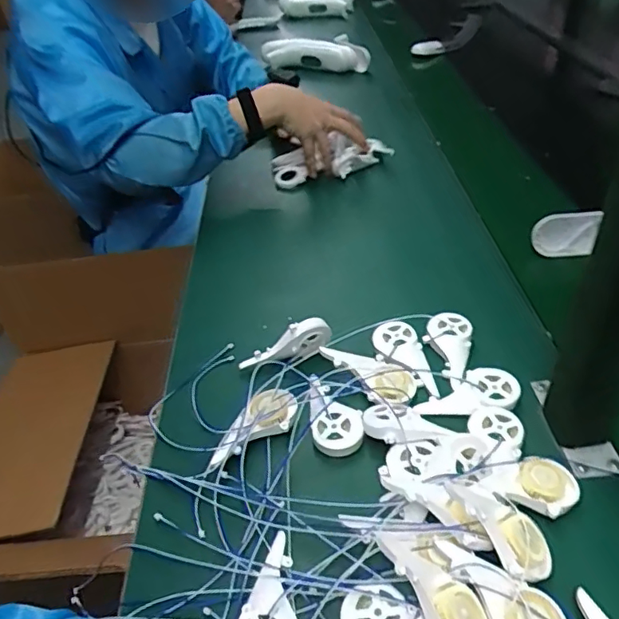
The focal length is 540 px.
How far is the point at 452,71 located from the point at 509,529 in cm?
131.5

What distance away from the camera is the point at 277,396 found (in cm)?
48.8

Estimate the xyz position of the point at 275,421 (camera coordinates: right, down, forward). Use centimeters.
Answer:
(-3.0, 9.8, 47.1)

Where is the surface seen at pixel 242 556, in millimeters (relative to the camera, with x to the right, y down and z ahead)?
(-49, 180, 391)

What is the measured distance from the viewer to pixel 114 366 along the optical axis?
108.5cm

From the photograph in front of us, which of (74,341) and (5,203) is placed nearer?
(74,341)

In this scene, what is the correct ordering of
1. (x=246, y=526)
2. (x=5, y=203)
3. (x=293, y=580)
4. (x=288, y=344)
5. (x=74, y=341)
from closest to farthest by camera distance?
(x=293, y=580), (x=246, y=526), (x=288, y=344), (x=74, y=341), (x=5, y=203)

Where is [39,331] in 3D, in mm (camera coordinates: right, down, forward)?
(-506, 41, 1006)

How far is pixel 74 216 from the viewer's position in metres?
1.152

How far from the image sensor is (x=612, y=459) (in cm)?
43.2

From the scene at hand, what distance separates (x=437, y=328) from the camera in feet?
1.797

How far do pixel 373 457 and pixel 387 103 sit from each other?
910 mm

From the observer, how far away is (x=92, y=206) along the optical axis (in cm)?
109.2

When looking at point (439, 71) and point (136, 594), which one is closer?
point (136, 594)

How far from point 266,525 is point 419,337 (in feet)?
0.780

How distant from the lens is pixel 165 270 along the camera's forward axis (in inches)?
36.78

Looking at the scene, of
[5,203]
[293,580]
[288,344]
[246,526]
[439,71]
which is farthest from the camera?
[439,71]

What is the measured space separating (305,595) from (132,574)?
0.127 metres

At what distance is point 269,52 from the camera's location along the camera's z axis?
1317 mm

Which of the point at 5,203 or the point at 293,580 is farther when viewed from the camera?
the point at 5,203

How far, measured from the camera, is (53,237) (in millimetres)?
1247

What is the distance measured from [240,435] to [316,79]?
1053mm

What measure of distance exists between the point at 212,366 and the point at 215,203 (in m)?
0.366
